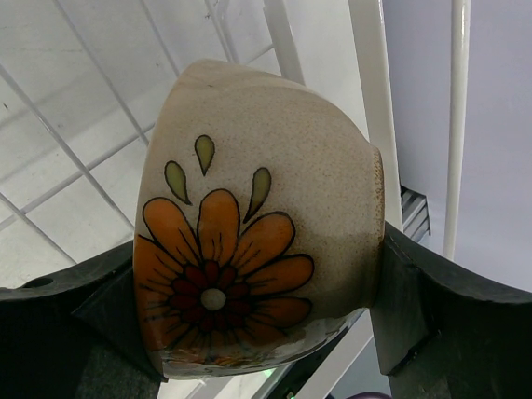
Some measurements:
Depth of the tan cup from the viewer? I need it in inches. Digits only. 3.6
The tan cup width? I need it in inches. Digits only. 2.6
